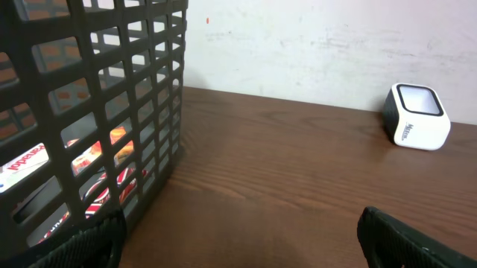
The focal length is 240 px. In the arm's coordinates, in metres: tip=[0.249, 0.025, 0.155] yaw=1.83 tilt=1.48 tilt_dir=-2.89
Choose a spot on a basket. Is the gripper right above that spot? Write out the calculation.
Basket: pixel (108, 158)
Where the gripper would land: below the image
Error right in the image ≈ -0.095 m
Error up in the image ≈ 0.081 m
Image right, in the arm's axes = (cos(yaw), sin(yaw)) = (cos(1.83), sin(1.83)) = (-0.256, 0.967)
Image up, in the arm's axes = (-sin(yaw), cos(yaw)) = (-0.967, -0.256)
Move = error right * image right + error up * image up = -0.095 * (-0.256, 0.967) + 0.081 * (-0.967, -0.256) = (-0.054, -0.113) m
Target = tip + move = (0.249, 0.025) + (-0.054, -0.113) = (0.195, -0.088) m
Distance to move = sqrt((-0.054)^2 + (-0.113)^2) = 0.125 m
Lined up (within 0.02 m)? 0.125 >= 0.02, so no
